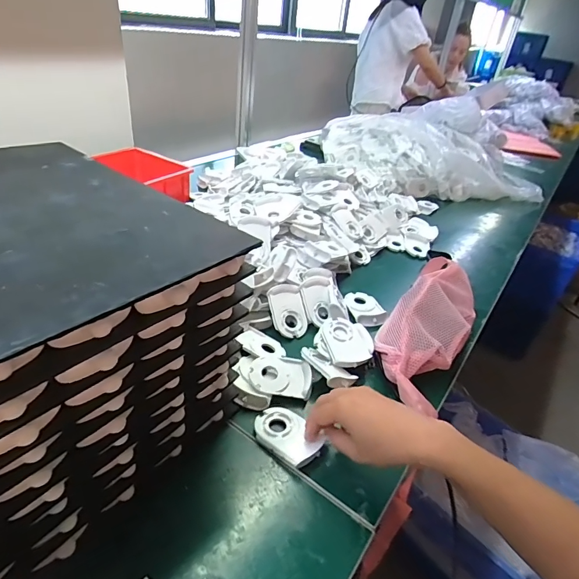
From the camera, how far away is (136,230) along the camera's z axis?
351 millimetres

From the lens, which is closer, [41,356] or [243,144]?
[41,356]

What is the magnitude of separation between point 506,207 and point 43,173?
48.17 inches

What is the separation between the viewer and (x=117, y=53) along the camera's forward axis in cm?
124.0

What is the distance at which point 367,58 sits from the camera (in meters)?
2.070

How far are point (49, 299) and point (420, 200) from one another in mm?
1112

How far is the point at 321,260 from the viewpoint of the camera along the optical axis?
0.703m

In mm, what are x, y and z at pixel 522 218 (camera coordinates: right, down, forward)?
(667, -205, 1157)

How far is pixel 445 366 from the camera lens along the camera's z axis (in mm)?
559

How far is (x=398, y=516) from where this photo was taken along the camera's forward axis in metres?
0.625

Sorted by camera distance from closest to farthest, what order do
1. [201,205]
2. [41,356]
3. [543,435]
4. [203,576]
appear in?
[41,356], [203,576], [201,205], [543,435]

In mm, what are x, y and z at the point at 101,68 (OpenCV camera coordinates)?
(-581, -681, 1244)

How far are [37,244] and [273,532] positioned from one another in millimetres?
332

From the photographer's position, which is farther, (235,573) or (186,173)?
(186,173)

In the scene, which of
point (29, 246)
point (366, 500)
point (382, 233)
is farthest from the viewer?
point (382, 233)

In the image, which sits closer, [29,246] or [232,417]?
[29,246]

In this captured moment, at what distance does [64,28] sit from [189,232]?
1190 millimetres

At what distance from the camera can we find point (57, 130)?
1.279 meters

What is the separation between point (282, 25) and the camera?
238.6cm

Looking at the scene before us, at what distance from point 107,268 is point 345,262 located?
0.541 m

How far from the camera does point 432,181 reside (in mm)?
1169

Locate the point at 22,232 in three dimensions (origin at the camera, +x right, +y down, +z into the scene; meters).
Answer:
(-0.214, -0.046, 0.323)

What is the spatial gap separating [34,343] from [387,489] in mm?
377
